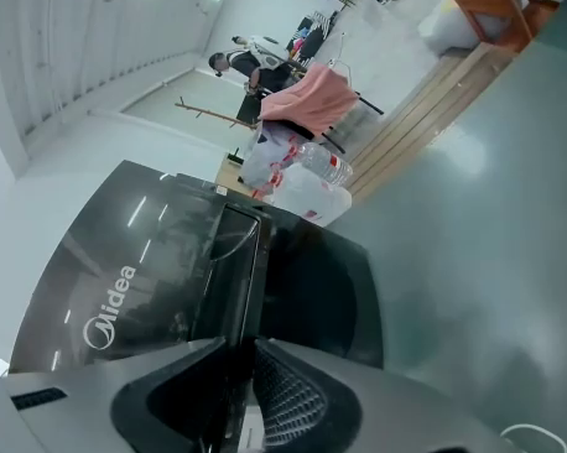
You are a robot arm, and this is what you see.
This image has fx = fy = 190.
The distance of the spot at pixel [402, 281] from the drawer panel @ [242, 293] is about 0.72 m.
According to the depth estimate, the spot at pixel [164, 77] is 2.54 m from the camera.
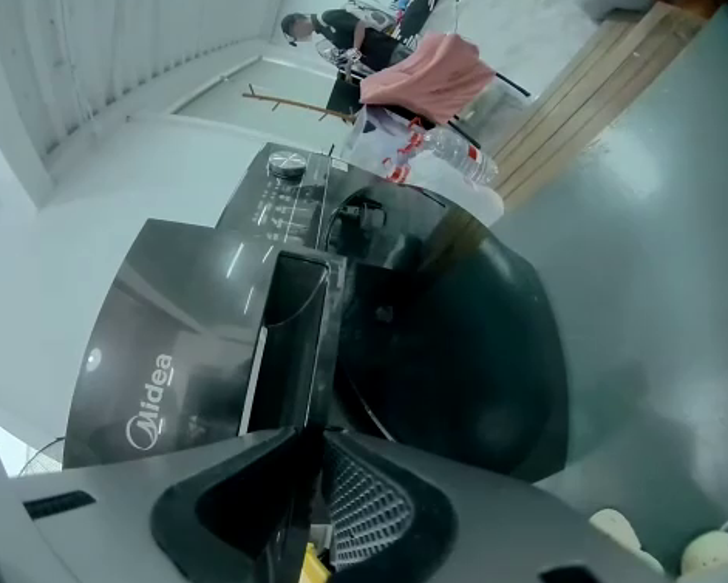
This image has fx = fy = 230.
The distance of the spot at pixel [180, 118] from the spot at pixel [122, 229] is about 1.28 m.
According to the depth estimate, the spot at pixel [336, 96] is 1.89 m from the camera.
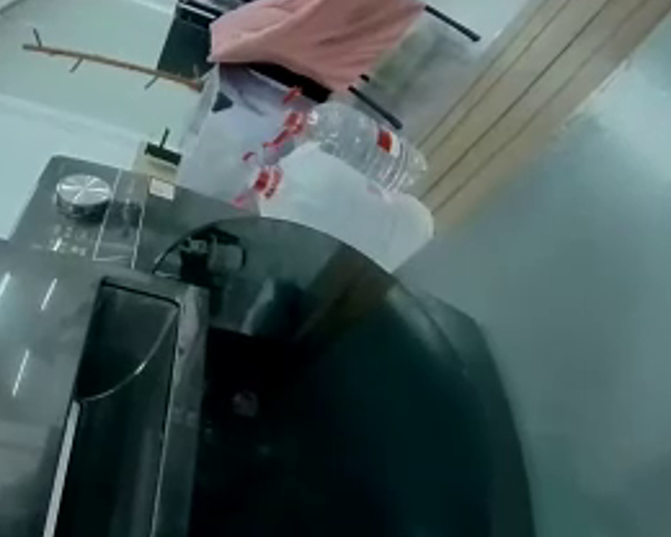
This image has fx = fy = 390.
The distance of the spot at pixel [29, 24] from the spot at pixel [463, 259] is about 3.59 m.
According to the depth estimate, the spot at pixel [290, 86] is 1.85 m from the camera.
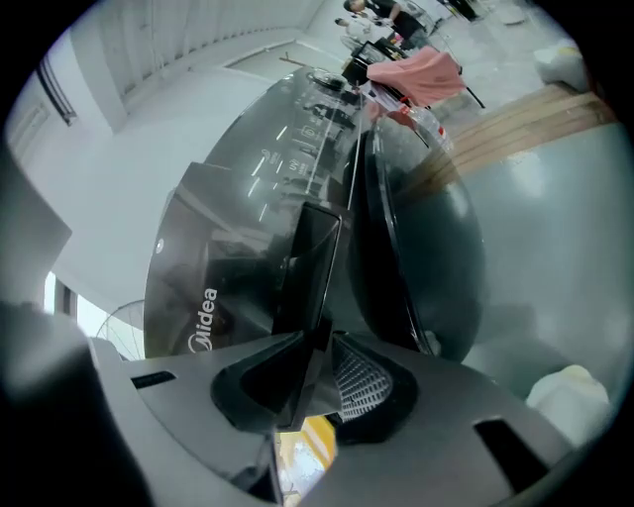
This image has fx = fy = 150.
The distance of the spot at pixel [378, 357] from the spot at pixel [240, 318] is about 0.10 m.
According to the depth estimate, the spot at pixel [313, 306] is 0.11 m from the camera.
